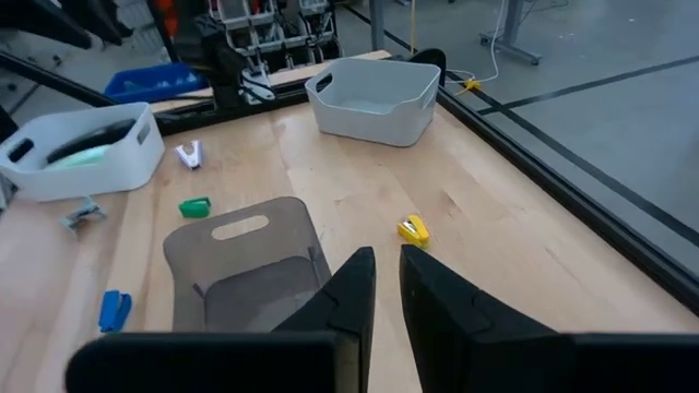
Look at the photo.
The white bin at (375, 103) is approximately 7.8 inches in width.
